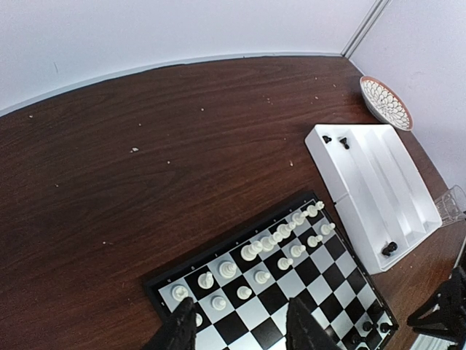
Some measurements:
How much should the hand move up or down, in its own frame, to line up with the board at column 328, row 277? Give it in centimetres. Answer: Down 16.0 centimetres
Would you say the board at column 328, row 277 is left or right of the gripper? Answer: Right
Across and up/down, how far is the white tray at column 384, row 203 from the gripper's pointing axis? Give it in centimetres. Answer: Right 26.8 centimetres, down 11.6 centimetres
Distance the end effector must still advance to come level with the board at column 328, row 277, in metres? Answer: 0.166 metres
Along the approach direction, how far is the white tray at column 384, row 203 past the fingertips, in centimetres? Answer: 29.4 centimetres
